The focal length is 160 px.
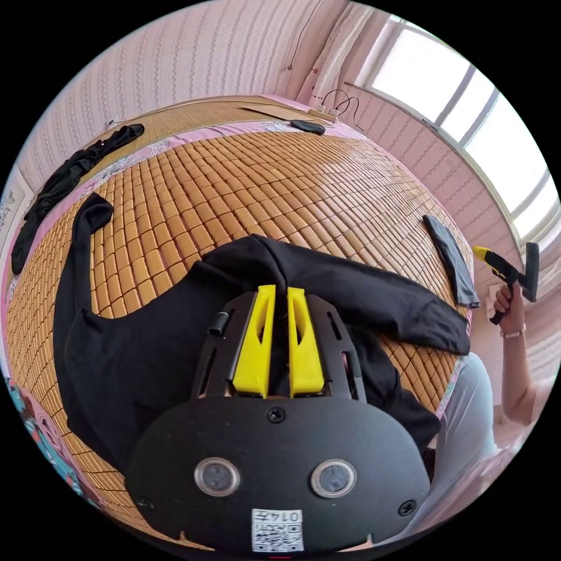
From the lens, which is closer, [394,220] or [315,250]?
[315,250]

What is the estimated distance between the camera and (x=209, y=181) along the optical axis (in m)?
0.242

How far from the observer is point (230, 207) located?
0.228 metres

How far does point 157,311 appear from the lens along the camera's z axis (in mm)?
151

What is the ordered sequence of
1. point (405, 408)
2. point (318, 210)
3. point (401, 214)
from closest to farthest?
point (405, 408) → point (318, 210) → point (401, 214)

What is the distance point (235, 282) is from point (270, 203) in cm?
15.2

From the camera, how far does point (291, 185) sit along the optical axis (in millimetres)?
281

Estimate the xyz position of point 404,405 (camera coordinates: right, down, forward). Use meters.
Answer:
(0.172, 0.169, 0.158)

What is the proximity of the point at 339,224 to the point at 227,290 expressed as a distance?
0.216 m

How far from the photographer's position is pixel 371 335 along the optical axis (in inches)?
7.64

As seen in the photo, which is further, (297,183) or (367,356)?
(297,183)

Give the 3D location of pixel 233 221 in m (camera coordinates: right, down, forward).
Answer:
(-0.071, -0.094, 0.220)

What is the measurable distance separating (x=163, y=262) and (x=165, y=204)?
11.3 centimetres

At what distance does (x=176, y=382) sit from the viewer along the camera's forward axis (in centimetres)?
12.9

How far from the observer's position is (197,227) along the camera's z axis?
7.99 inches

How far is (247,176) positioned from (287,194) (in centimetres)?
8.8

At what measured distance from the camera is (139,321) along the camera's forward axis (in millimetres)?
142

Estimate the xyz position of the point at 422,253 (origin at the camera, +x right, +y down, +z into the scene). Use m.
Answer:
(0.342, -0.079, 0.312)

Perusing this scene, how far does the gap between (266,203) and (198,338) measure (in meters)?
0.220

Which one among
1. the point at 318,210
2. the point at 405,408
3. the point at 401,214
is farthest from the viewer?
the point at 401,214

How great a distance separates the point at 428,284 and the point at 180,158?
2.024 ft

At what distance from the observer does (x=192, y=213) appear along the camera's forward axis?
210 millimetres
